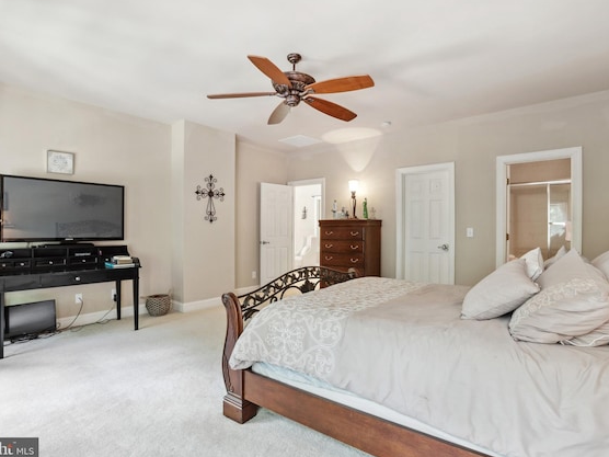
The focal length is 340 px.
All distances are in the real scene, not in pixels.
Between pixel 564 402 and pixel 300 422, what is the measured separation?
1.17m

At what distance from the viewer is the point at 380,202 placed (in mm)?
5232

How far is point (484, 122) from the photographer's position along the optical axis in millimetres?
4264

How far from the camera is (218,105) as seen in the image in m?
4.04

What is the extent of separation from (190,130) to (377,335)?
4.06m

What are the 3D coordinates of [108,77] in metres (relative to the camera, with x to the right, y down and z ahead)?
(-1.87, -1.45, 3.32)

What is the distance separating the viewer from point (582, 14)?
2.24 m

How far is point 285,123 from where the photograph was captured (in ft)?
15.3

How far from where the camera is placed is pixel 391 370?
1.46 meters

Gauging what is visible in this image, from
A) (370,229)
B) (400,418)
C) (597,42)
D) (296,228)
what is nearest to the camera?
(400,418)

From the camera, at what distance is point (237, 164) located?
5.59 metres

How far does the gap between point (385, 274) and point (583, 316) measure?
3.91 m

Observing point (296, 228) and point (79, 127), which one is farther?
point (296, 228)

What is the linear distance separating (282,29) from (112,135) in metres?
2.85

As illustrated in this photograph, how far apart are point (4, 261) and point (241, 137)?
330cm

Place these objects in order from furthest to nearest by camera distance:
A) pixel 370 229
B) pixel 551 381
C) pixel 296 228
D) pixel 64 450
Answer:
pixel 296 228 > pixel 370 229 > pixel 64 450 > pixel 551 381

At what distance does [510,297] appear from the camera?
1.53 meters

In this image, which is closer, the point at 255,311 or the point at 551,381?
the point at 551,381

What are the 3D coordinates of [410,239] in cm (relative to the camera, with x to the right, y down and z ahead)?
(156, 16, 496)

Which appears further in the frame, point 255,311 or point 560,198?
point 560,198

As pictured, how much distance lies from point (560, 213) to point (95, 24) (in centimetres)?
683

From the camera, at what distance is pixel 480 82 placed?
10.9ft

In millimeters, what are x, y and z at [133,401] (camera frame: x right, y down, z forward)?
(-1108, 1121, 2239)
